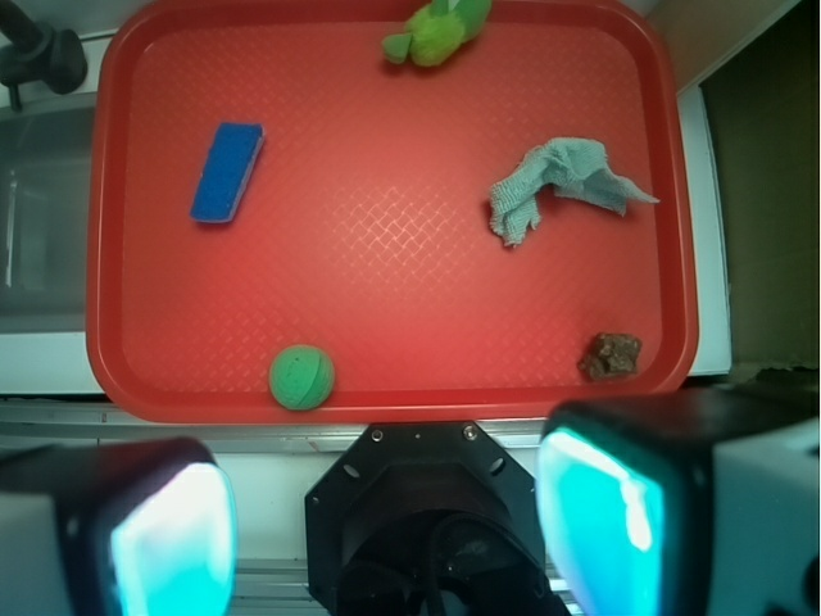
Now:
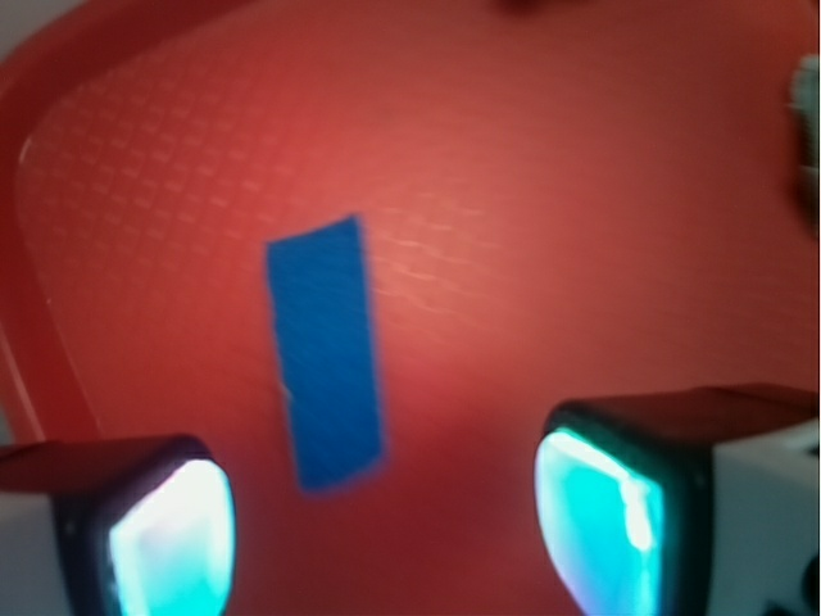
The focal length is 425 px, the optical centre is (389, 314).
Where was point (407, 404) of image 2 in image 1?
[253, 215]
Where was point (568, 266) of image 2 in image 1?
[351, 189]
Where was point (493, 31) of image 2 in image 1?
[370, 77]
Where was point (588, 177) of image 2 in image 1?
[379, 156]
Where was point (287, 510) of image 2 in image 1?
[184, 237]
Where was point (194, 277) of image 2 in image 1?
[193, 129]
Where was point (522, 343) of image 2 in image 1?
[314, 212]
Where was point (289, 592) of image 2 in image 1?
[168, 272]
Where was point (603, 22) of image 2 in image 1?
[427, 90]
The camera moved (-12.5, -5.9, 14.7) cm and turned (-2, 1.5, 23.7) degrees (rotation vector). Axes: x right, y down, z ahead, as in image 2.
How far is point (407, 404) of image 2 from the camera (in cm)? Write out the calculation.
Same point in image 1: (253, 215)
Lens distortion: small
Corrected for the turn = (253, 215) rotated by (2, -1.5, -23.7) degrees = (208, 265)
Parallax in x = 208 - 407 = -199 px
Pixels from centre = 208 - 389 = -181 px
Depth = (focal length × move right - pixels from centre × move ahead) / parallax = (425 × (-12.5) - (-181) × 14.7) / (-199) = (-5312.5 - (-2660.7)) / (-199) = -2651.8 / (-199) = 13.3 cm
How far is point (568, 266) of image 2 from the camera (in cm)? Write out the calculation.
Same point in image 1: (351, 189)
Lens distortion: small
Corrected for the turn = (351, 189) rotated by (2, -1.5, -23.7) degrees = (289, 201)
Parallax in x = 289 - 568 = -279 px
Pixels from centre = 289 - 389 = -100 px
Depth = (focal length × move right - pixels from centre × move ahead) / parallax = (425 × (-12.5) - (-100) × 14.7) / (-279) = (-5312.5 - (-1470)) / (-279) = -3842.5 / (-279) = 13.8 cm
